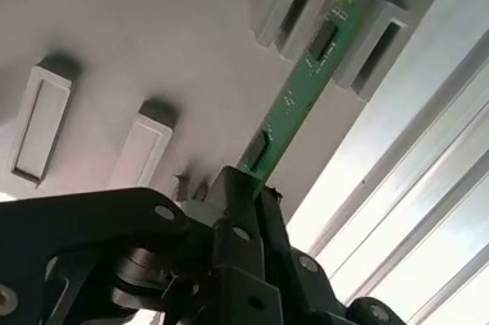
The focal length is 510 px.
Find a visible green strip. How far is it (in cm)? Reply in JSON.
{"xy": [304, 87], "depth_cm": 15.9}
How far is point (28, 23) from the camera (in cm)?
21.4
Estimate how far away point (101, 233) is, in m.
0.100
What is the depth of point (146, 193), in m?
0.121
